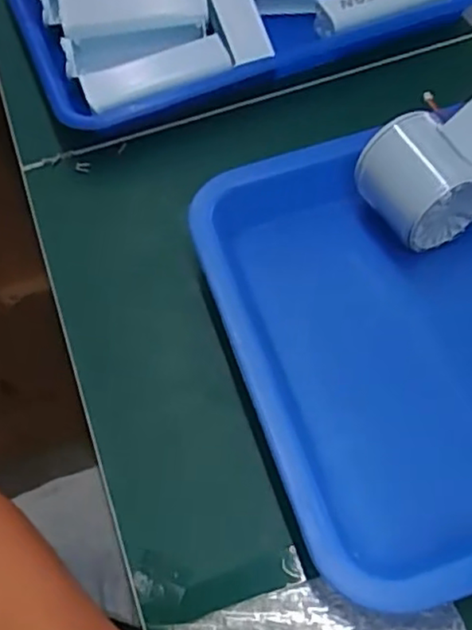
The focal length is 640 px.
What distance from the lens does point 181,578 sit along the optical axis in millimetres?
292

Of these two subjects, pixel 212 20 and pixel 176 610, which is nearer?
pixel 176 610

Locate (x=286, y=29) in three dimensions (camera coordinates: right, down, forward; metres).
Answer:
(0.041, -0.223, 0.524)

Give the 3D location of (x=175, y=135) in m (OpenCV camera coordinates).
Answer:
(-0.042, -0.124, 0.461)

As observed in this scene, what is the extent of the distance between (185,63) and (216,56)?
2.2cm

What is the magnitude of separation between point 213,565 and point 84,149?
0.294 metres

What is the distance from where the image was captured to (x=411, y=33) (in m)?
0.478

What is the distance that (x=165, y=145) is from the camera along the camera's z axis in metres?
0.459

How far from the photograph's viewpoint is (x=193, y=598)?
0.936ft

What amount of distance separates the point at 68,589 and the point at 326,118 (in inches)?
14.49

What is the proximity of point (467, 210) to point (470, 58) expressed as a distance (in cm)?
19.6

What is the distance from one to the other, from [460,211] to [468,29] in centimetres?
20.6

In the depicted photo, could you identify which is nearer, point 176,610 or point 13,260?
point 176,610

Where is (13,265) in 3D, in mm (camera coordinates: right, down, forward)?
(-254, -55, 746)

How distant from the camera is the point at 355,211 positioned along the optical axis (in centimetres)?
40.3

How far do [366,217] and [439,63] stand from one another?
169mm

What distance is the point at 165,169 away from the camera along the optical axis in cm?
44.2

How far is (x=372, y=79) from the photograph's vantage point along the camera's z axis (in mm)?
486

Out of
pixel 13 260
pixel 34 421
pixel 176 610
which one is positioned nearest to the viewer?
pixel 176 610

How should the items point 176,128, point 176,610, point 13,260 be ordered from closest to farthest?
point 176,610
point 176,128
point 13,260

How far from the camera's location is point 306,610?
27.6cm

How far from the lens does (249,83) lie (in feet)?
1.504
